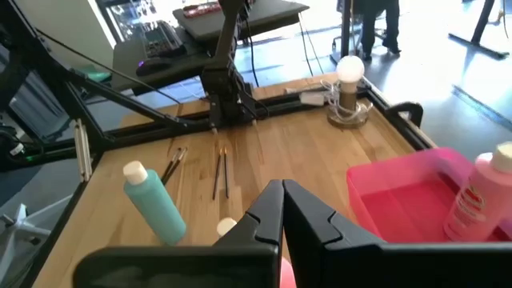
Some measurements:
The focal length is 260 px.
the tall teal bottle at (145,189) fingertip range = 31 cm
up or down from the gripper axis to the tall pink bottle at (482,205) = down
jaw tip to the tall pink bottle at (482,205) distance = 33 cm
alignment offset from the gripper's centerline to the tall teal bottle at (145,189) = 18 cm left, 13 cm down
